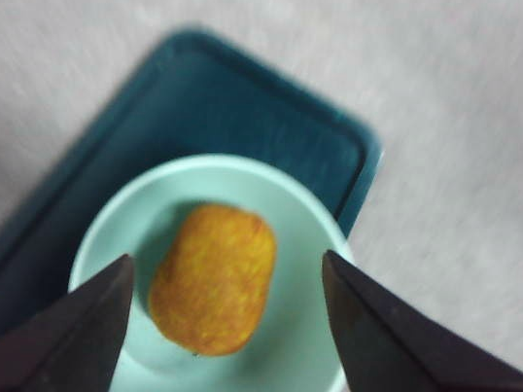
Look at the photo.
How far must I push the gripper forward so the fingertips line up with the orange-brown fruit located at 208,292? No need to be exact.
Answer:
6 centimeters
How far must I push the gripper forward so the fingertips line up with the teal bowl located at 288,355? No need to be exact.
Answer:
6 centimeters
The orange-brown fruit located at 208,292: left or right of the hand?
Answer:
Left
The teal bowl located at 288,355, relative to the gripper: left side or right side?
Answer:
Right
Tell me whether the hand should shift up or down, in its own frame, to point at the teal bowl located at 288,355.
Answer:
Down
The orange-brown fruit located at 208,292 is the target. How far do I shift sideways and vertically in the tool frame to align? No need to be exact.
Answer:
1 centimeter left and 5 centimeters down
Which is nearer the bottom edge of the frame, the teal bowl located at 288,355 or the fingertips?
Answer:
The teal bowl located at 288,355
